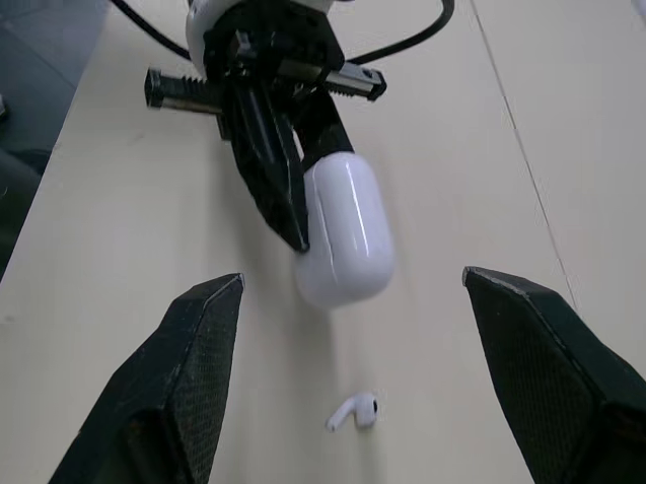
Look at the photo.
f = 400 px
A string stretched from point (250, 43) to point (285, 352) would measure 0.159 meters.
Looking through the camera, point (504, 148) is about 0.384 meters away.
Point (285, 352) sits 0.228 meters from the camera.
Along the camera's viewing axis, point (272, 104) is 0.158 meters out.
